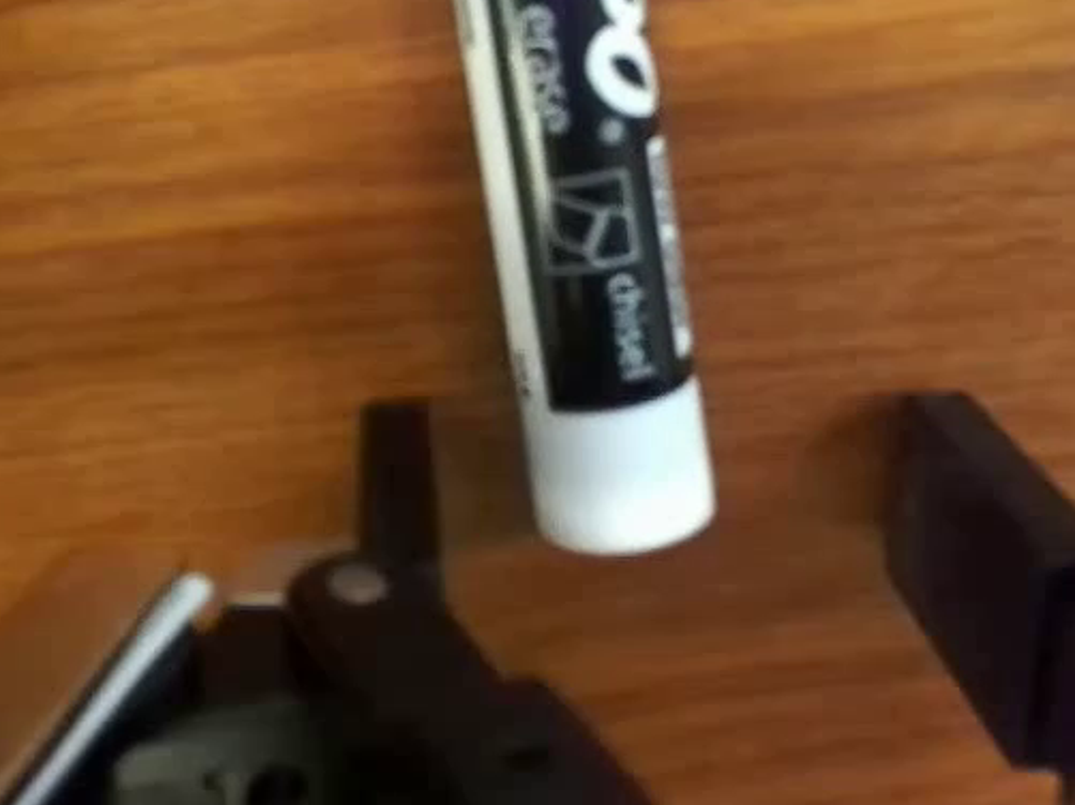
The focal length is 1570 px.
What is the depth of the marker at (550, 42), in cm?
15.0
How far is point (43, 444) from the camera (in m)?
0.177
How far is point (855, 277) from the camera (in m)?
0.171
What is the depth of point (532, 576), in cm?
18.1
